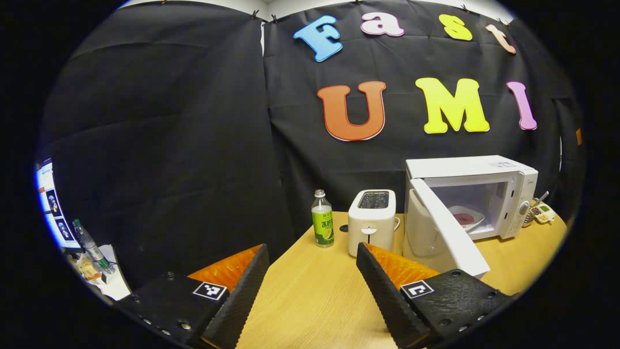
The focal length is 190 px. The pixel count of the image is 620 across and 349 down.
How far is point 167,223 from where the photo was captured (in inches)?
19.41

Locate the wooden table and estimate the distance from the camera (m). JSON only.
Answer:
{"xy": [318, 302], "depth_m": 0.303}

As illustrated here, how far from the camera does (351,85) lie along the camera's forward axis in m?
0.700

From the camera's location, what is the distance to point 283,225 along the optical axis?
2.848 ft

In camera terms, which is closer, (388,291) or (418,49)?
(388,291)

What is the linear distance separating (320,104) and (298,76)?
0.675ft

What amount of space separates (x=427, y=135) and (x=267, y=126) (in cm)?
69.9

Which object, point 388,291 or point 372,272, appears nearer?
point 388,291

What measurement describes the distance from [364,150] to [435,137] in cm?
32.0

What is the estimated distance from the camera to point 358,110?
714mm

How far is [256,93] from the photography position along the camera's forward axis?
0.717m

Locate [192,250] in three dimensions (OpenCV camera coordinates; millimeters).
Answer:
(-458, 340, 554)

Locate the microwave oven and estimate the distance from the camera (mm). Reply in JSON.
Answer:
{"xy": [470, 184], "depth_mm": 304}

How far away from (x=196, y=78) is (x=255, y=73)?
0.284m

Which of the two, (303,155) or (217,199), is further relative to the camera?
(303,155)

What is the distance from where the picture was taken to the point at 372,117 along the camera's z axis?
27.56 inches

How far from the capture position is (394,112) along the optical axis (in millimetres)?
671

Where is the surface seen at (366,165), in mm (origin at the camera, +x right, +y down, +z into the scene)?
(236, -40, 747)

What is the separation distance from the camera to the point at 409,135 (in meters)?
0.670
